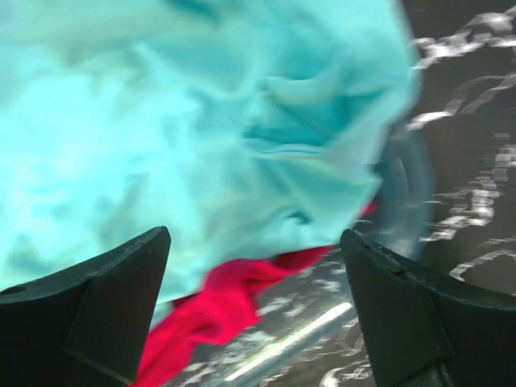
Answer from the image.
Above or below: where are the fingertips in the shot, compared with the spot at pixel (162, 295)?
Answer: above
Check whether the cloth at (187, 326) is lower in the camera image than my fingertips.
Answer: yes
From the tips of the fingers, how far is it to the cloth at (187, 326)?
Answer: 12.3 cm
